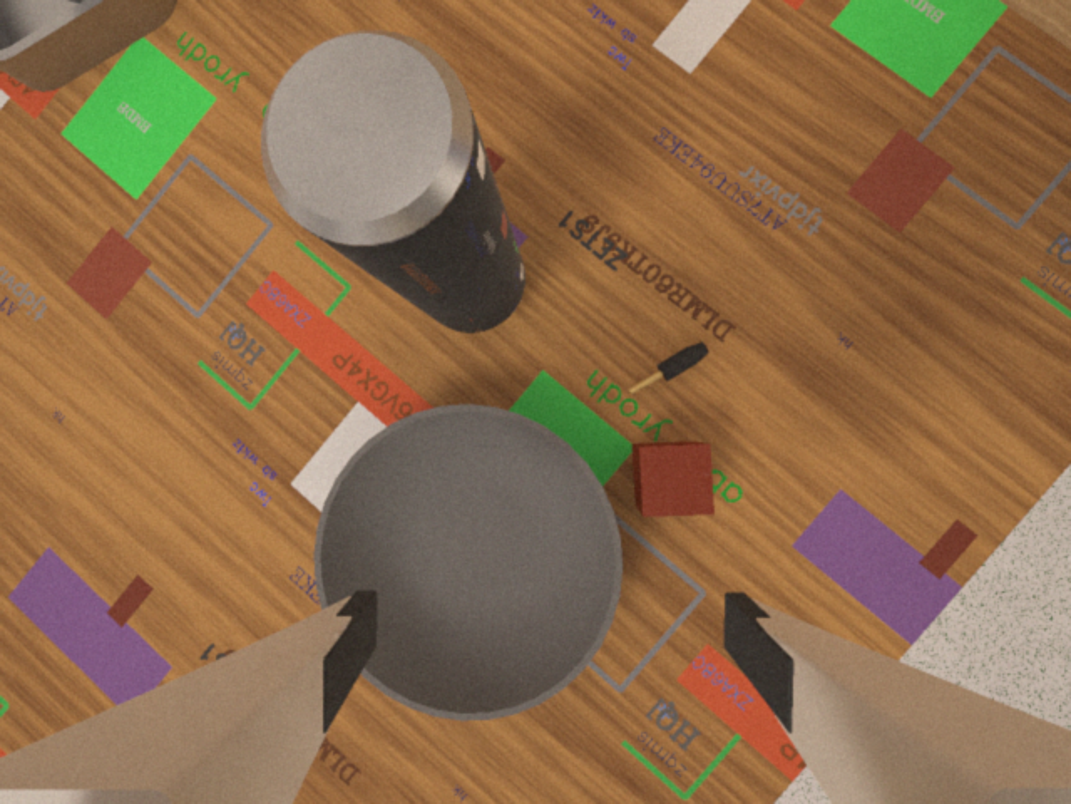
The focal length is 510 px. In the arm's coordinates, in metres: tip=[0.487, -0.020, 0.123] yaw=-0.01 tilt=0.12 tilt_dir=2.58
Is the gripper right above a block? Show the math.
Block: at (673, 478)
Where the gripper would land: (561, 539)
Error right in the picture ≈ 0.048 m
Error up in the picture ≈ 0.032 m
Picture right, in the arm's axes = (cos(yaw), sin(yaw)) = (cos(-0.01), sin(-0.01)) = (1.000, -0.010)
Picture up, in the arm's axes = (-sin(yaw), cos(yaw)) = (0.010, 1.000)
Move = error right × picture right + error up × picture up = 0.048 × (1.000, -0.010) + 0.032 × (0.010, 1.000) = (0.048, 0.032) m
New position = tip + move = (0.487, -0.020) + (0.048, 0.032) = (0.535, 0.012) m
Length of the move = √(0.048² + 0.032²) = 0.058 m
Lined up (within 0.02 m)? 0.058 ≥ 0.02, so no
